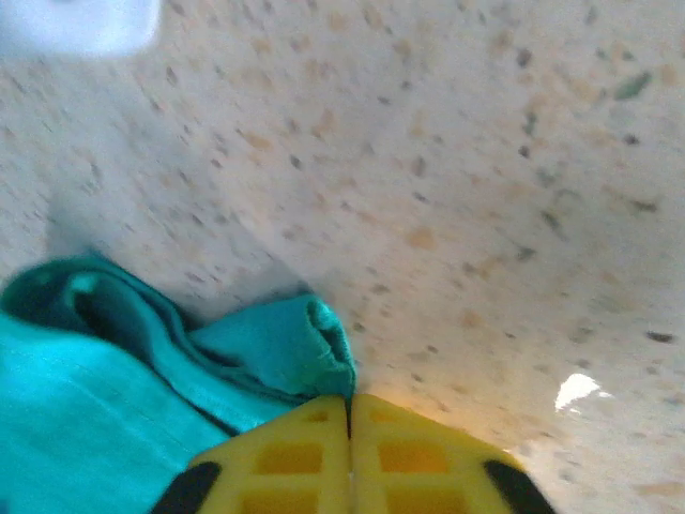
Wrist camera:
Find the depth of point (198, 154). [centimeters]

8.7 centimeters.

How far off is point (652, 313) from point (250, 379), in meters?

0.081 meters.

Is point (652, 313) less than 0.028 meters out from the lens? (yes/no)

No.

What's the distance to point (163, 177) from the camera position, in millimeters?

94 millimeters.

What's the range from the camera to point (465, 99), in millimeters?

62 millimeters.

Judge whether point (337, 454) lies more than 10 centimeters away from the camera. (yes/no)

No.

